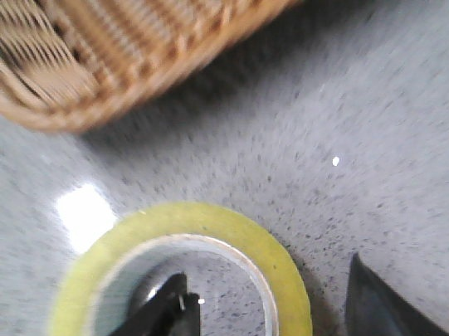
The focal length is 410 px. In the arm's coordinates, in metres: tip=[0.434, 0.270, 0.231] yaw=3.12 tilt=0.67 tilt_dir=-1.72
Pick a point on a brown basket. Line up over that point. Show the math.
Brown basket: at (81, 61)
Going straight down, the gripper lands at: (251, 310)
Offset right in the image ≈ -0.096 m
Offset up in the image ≈ 0.136 m
Image right, in the arm's axes = (cos(yaw), sin(yaw)) = (cos(3.12), sin(3.12)) = (-1.000, 0.022)
Image up, in the arm's axes = (-sin(yaw), cos(yaw)) = (-0.022, -1.000)
Move = offset right × image right + offset up × image up = -0.096 × (-1.000, 0.022) + 0.136 × (-0.022, -1.000) = (0.093, -0.138) m
New position = tip + move = (0.434, 0.270) + (0.093, -0.138) = (0.527, 0.132) m
Distance to move = √(0.093² + (-0.138)²) = 0.166 m
Lined up to begin with (within 0.02 m)? 0.166 ≥ 0.02, so no
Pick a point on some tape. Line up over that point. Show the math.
Tape: at (183, 217)
Going straight down, the gripper lands at: (251, 310)
Offset right in the image ≈ -0.033 m
Offset up in the image ≈ 0.039 m
Image right, in the arm's axes = (cos(yaw), sin(yaw)) = (cos(3.12), sin(3.12)) = (-1.000, 0.022)
Image up, in the arm's axes = (-sin(yaw), cos(yaw)) = (-0.022, -1.000)
Move = offset right × image right + offset up × image up = -0.033 × (-1.000, 0.022) + 0.039 × (-0.022, -1.000) = (0.032, -0.040) m
New position = tip + move = (0.434, 0.270) + (0.032, -0.040) = (0.466, 0.230) m
Distance to move = √(0.032² + (-0.040)²) = 0.051 m
Lined up to begin with (within 0.02 m)? 0.051 ≥ 0.02, so no
